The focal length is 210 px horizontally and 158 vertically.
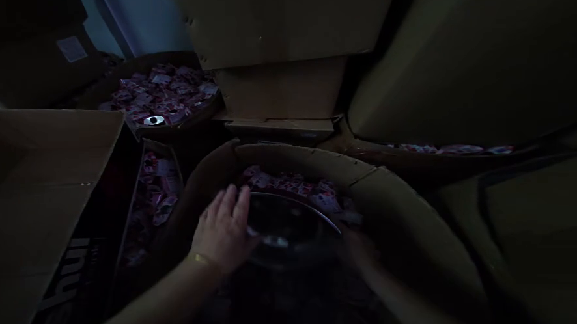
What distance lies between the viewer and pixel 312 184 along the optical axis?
2.259ft

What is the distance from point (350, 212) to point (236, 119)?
1.690ft

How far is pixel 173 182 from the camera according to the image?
0.45 meters

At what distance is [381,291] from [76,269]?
0.41 metres

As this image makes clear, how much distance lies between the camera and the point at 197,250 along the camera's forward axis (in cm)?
22.2

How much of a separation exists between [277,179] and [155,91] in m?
0.68

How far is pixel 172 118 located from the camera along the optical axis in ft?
1.79

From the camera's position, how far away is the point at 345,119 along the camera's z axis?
0.64m

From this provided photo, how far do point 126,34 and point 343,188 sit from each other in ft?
4.53

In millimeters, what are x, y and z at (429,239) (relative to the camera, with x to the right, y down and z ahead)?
(260, 200, 477)

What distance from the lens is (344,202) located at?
69.9 centimetres

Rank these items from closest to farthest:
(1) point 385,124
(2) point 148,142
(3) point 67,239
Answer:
(3) point 67,239
(2) point 148,142
(1) point 385,124

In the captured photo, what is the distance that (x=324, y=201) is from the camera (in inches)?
25.19

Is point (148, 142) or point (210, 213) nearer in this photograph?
point (210, 213)

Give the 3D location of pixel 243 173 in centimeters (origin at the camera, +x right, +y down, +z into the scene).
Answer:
(-14.1, 5.0, 64.7)

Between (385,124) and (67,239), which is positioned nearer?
(67,239)

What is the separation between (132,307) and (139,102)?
0.81 meters

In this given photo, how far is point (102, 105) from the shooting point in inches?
25.01

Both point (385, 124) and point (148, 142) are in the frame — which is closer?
point (148, 142)

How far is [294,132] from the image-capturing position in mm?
630

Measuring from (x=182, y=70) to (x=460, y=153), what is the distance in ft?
3.44

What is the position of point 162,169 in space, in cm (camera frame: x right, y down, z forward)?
(-33.9, 2.4, 49.7)

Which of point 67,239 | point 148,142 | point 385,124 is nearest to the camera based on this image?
point 67,239
